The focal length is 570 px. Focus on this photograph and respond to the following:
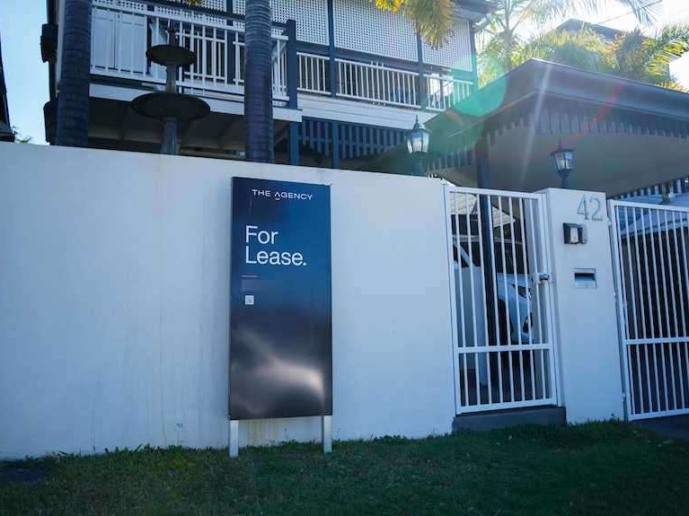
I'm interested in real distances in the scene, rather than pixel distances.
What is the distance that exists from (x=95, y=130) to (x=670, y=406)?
890 cm

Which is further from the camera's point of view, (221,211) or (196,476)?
(221,211)

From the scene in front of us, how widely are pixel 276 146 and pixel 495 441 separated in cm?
693

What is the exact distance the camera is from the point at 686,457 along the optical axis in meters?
4.31

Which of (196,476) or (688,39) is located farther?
(688,39)

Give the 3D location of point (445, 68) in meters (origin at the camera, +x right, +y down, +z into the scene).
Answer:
(2.23, -4.20, 12.51)

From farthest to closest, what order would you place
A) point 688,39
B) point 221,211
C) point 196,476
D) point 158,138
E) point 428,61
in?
1. point 688,39
2. point 428,61
3. point 158,138
4. point 221,211
5. point 196,476

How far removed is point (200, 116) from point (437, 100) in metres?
6.03

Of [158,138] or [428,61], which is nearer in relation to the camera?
[158,138]

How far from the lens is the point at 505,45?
1601 cm

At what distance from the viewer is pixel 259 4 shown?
6508 millimetres

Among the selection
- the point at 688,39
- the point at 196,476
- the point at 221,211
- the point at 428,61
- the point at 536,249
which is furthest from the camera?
the point at 688,39

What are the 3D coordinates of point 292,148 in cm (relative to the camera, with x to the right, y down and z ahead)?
(-80, -168, 870)

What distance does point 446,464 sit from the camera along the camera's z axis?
13.4ft

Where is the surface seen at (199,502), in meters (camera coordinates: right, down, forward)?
(-0.83, 1.41, 3.28)

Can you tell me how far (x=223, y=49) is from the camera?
1018 cm

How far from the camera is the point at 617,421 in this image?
545cm

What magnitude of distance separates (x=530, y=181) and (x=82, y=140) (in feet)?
23.3

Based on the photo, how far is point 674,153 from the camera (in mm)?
8286

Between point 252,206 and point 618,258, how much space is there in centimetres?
391

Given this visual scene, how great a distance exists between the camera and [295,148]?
8.72 meters

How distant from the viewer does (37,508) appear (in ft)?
10.0

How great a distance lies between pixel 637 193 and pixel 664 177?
113cm
